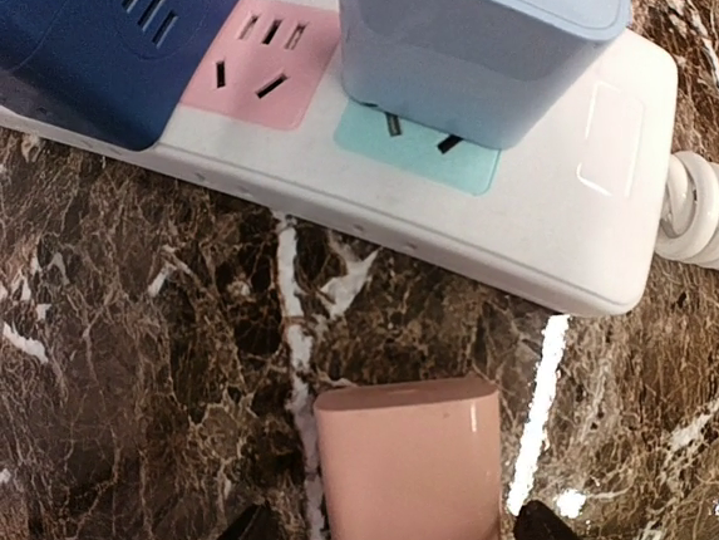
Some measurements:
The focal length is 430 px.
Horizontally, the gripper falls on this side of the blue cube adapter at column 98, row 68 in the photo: right
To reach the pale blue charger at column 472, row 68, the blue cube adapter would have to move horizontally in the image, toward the right.
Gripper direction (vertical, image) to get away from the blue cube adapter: down.
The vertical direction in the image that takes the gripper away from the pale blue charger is down.
